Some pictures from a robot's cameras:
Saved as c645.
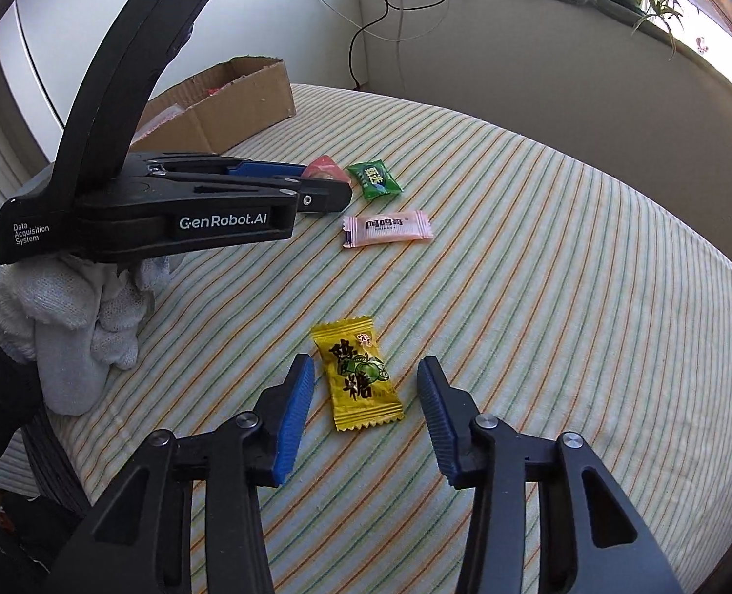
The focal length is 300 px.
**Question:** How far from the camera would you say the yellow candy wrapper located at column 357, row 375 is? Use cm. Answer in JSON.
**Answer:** {"answer_cm": 11.9}

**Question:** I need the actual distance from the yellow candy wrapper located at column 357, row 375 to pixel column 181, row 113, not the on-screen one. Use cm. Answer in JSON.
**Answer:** {"answer_cm": 24.2}

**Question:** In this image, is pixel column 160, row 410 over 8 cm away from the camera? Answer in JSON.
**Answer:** {"answer": true}

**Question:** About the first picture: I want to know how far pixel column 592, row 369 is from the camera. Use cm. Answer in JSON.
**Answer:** {"answer_cm": 11.2}

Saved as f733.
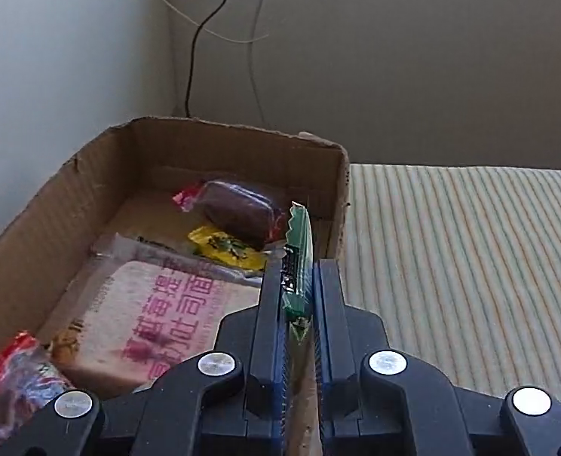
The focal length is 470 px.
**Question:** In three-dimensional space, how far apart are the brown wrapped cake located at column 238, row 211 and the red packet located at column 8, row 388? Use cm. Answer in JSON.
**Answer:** {"answer_cm": 17.1}

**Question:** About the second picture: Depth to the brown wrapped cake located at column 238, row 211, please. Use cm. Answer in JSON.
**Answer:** {"answer_cm": 28.6}

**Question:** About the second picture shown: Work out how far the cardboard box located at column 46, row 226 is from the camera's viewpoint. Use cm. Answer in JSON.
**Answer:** {"answer_cm": 25.4}

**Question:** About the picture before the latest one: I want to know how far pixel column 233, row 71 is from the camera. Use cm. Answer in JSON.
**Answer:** {"answer_cm": 29.4}

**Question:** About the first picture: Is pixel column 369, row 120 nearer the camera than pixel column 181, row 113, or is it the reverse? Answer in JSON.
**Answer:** {"answer": "pixel column 181, row 113"}

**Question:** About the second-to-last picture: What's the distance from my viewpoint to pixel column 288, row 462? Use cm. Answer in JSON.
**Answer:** {"answer_cm": 7.1}

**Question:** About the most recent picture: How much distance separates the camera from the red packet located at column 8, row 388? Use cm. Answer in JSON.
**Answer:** {"answer_cm": 16.6}

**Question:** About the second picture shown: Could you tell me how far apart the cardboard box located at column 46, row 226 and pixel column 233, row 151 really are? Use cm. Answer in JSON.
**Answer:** {"answer_cm": 13.6}

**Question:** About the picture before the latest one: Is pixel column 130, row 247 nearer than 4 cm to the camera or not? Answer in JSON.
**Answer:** {"answer": false}

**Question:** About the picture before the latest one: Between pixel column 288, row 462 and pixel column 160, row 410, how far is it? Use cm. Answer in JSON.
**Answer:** {"answer_cm": 9.8}

